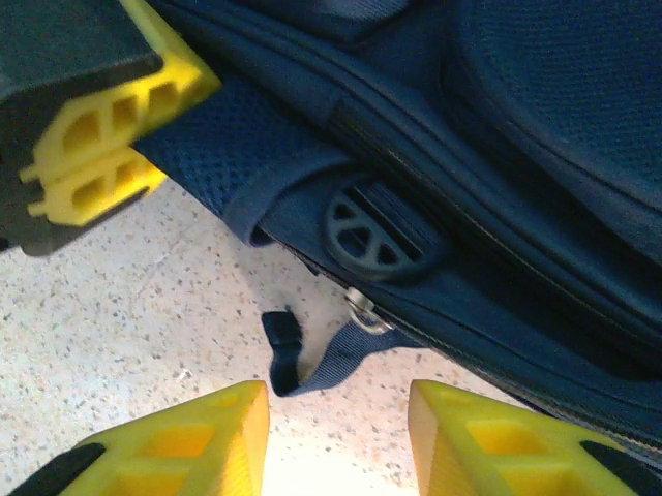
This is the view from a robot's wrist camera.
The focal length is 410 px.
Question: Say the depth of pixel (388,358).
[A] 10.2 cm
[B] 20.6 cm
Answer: B

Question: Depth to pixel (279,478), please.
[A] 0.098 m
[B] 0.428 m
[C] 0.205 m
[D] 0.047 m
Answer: C

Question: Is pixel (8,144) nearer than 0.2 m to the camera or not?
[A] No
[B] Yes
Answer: B

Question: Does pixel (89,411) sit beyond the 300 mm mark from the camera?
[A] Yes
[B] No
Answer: B

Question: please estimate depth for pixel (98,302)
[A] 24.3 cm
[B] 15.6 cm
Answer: A

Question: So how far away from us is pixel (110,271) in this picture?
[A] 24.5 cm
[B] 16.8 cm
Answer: A

